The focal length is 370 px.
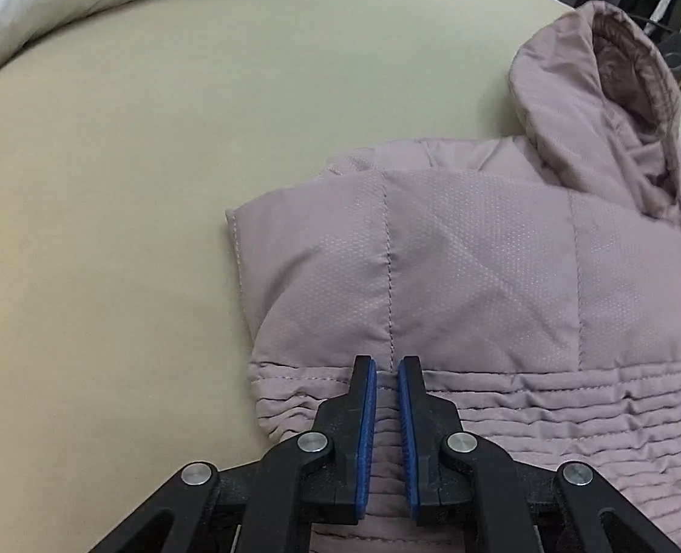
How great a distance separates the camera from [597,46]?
11.18 inches

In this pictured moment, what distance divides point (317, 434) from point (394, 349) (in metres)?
0.051

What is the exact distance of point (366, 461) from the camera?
77 millimetres

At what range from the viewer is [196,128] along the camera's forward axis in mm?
218

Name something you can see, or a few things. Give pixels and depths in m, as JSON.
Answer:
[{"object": "beige bed", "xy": [93, 249], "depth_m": 0.161}, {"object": "hood", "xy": [608, 67], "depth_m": 0.292}, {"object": "mauve quilted hooded jacket", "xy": [517, 278], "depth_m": 0.125}]

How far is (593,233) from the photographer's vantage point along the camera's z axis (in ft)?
0.444

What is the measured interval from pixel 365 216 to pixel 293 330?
0.050m

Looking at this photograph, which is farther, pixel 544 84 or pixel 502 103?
pixel 502 103

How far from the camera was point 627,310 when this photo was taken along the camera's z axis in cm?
11.9

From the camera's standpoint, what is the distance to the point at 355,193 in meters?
0.147

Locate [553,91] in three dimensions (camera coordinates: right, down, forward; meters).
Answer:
(0.152, -0.138, 0.217)

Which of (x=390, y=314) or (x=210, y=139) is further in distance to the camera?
(x=210, y=139)

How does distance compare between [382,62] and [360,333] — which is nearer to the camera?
[360,333]

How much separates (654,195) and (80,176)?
0.382m

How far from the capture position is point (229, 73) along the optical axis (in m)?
0.260

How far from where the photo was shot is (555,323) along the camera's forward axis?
11.9 cm

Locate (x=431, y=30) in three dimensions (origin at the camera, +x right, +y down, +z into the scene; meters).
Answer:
(0.099, -0.294, 0.366)

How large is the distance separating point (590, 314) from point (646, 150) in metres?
0.231
